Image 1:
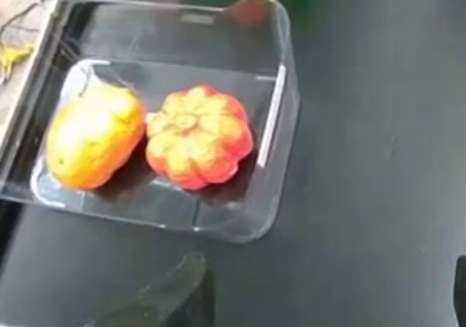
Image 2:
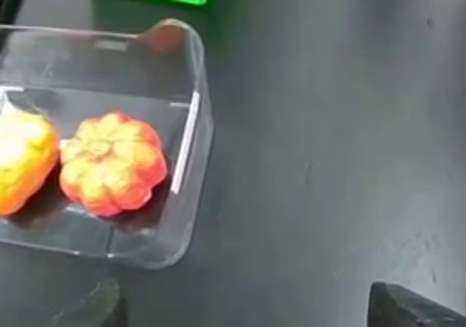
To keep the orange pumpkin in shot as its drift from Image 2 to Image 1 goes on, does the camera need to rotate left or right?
right

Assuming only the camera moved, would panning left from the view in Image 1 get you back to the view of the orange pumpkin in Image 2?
no

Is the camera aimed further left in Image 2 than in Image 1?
no

